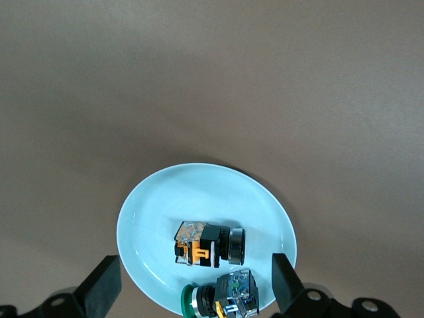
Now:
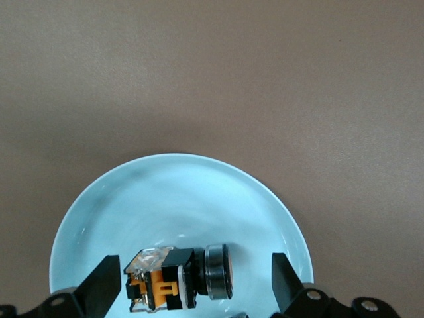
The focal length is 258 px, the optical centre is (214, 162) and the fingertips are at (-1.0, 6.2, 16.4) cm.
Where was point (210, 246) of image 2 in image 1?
[233, 228]
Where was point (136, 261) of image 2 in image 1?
[181, 231]
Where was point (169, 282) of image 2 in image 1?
[203, 249]
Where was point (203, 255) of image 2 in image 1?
[228, 234]
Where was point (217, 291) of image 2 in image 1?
[234, 259]
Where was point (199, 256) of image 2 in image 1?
[225, 234]
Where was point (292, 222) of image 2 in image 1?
[287, 219]
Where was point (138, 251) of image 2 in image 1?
[180, 222]
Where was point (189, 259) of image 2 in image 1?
[219, 237]
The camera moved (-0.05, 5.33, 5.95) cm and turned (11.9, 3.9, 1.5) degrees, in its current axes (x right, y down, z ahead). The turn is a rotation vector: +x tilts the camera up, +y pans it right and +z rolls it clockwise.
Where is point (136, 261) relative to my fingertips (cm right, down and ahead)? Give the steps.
Same point in image 1: (181, 231)
Lens distortion: small
Corrected for the turn = (181, 231) rotated by (-11.9, -3.9, -1.5) degrees = (162, 295)
Shift in y = 295 − 261 = 34 px
Pixels from centre = 295 − 162 = 133 px
Depth = (focal length × move down − pixels from centre × move ahead) / shift = (258 × 5.33 − 133 × 5.95) / 34 = (1375.14 − 791.35) / 34 = 583.79 / 34 = 17.2 cm
Right of the camera = (x − centre x) × depth / focal length = (136 − 214) × 17.2 / 258 = -5.2 cm
Down from the camera = (y − centre y) × depth / focal length = (261 − 162) × 17.2 / 258 = 6.6 cm
Offset = (right, down, depth) − fingertips = (-5.2, 6.6, 17.2) − (-1.0, 6.2, 16.4) = (-4.2, 0.4, 0.8) cm
Would the fingertips close on that exact spot? maybe
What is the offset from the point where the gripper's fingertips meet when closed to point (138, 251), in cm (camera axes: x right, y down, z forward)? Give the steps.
Same point in image 1: (180, 222)
Lens distortion: small
Corrected for the turn = (180, 222) rotated by (-11.9, -3.9, -1.5) degrees = (161, 285)
Shift in y = 285 − 251 = 34 px
Pixels from centre = 285 − 162 = 123 px
Depth = (focal length × move down − pixels from centre × move ahead) / shift = (258 × 5.33 − 123 × 5.95) / 34 = (1375.14 − 731.85) / 34 = 643.29 / 34 = 18.9 cm
Right of the camera = (x − centre x) × depth / focal length = (138 − 214) × 18.9 / 258 = -5.6 cm
Down from the camera = (y − centre y) × depth / focal length = (251 − 162) × 18.9 / 258 = 6.5 cm
Offset = (right, down, depth) − fingertips = (-5.6, 6.5, 18.9) − (-1.0, 6.2, 16.4) = (-4.6, 0.3, 2.5) cm
Would the fingertips close on that exact spot? no
